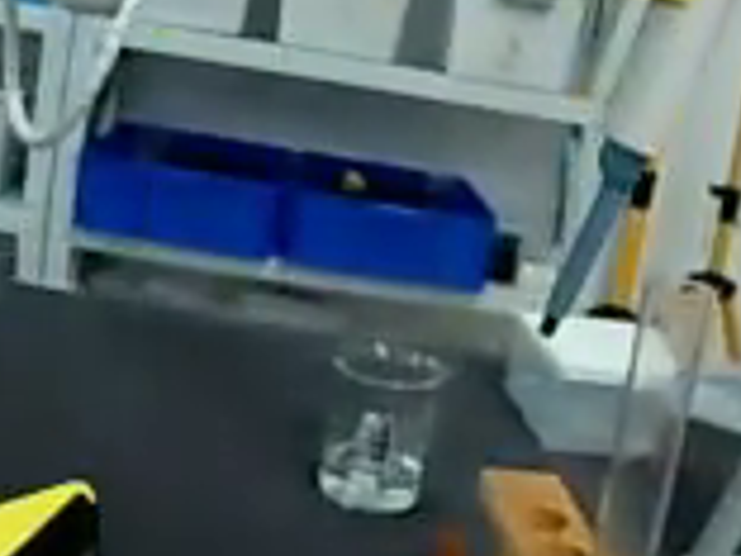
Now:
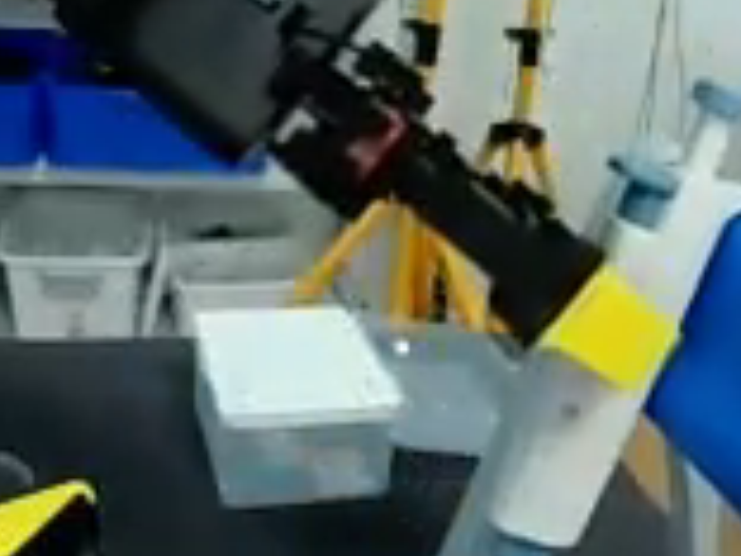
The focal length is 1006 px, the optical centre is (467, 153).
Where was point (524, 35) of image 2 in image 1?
[726, 193]
